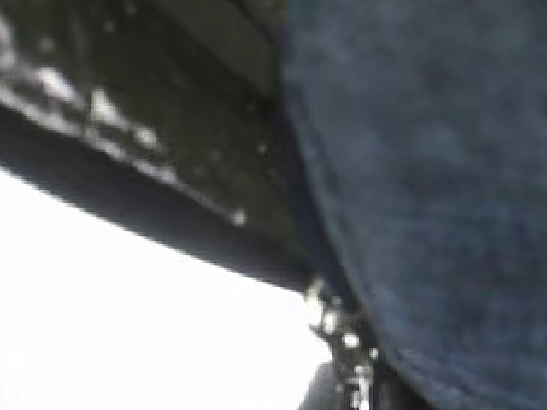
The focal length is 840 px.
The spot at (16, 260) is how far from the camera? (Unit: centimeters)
28.9 cm
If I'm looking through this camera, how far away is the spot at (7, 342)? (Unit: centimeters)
27.0 cm
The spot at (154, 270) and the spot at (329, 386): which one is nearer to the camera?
the spot at (329, 386)
